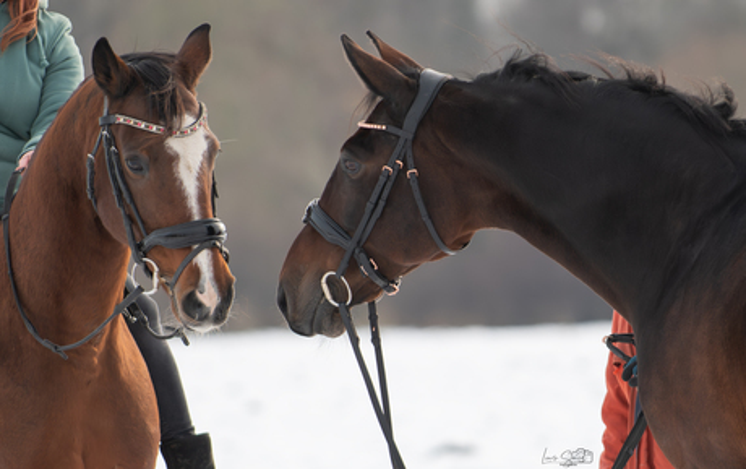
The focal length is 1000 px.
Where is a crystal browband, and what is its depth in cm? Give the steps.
Location: (162, 129)
Endpoints: (112, 122), (206, 122)
Span in the image = 206 - 112 = 94 px
True span ≈ 21.0 cm
Depth = focal length · true span / span in the image = 1000 · 21.0 / 94 = 223.4 cm
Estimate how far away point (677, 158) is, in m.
1.965
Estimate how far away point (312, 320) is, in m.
2.292
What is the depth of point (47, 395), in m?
2.187
